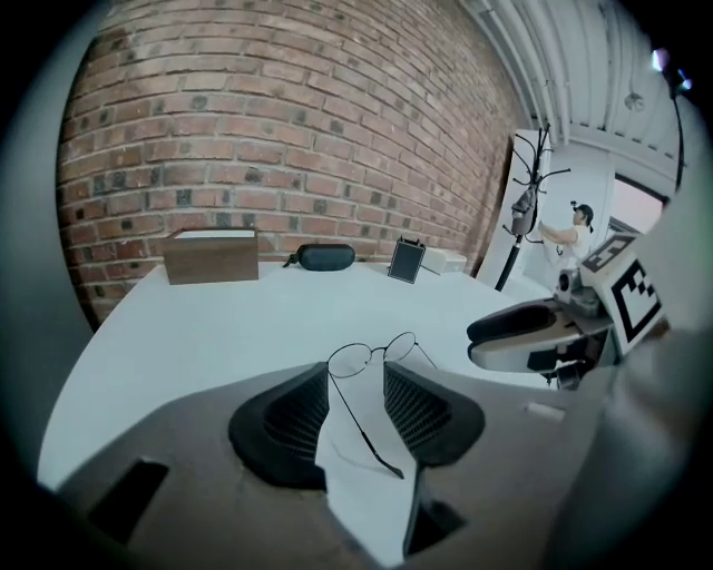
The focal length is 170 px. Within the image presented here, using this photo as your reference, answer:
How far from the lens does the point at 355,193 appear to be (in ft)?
1.638

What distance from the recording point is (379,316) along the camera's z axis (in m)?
0.327

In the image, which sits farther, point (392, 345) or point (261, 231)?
point (261, 231)

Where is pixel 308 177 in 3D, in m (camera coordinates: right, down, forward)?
(-0.135, -0.286, 0.408)

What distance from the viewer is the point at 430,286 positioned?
20.81 inches

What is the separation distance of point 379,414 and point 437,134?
91.0 cm

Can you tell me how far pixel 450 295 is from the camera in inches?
19.48

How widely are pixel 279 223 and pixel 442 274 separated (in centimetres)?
65.2

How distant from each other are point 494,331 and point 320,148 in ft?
1.780

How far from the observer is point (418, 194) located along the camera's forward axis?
629 mm

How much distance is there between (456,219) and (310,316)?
953 mm

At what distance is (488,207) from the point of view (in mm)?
1019

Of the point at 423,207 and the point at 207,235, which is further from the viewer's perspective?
the point at 423,207

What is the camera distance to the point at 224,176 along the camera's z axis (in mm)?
301

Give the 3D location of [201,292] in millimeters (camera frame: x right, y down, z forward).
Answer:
(-305, 21, 258)

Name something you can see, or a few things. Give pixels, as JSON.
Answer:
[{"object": "glasses", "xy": [368, 354]}]

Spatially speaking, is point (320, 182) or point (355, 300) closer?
point (355, 300)

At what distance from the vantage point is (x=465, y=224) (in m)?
0.919
